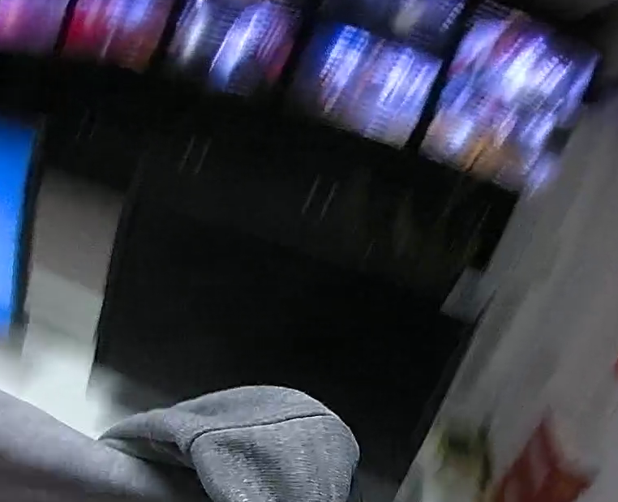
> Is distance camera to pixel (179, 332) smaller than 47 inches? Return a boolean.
True
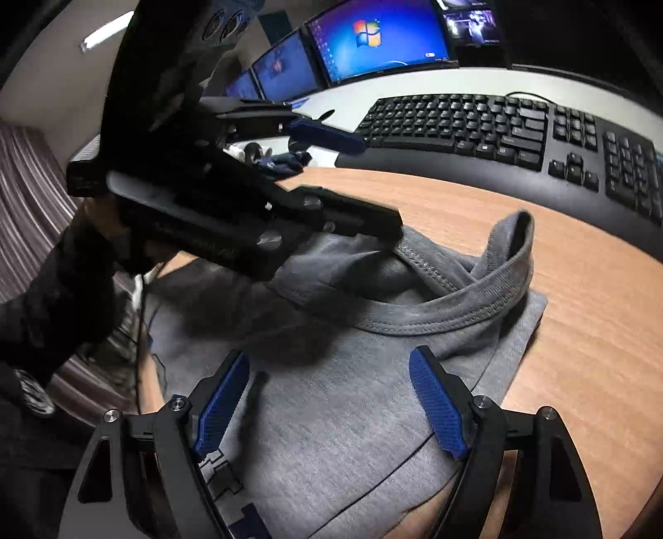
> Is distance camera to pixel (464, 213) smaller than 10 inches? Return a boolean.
True
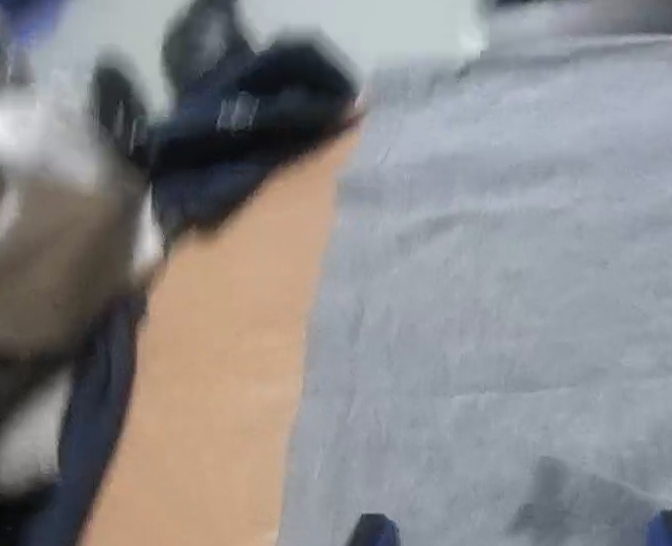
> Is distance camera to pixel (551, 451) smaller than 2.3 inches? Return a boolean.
False
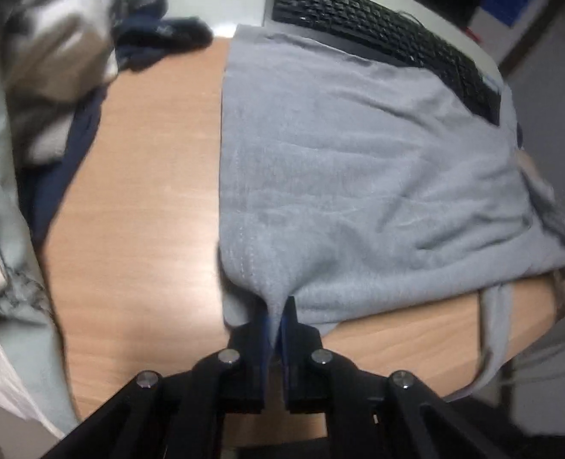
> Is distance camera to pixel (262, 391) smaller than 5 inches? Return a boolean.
True
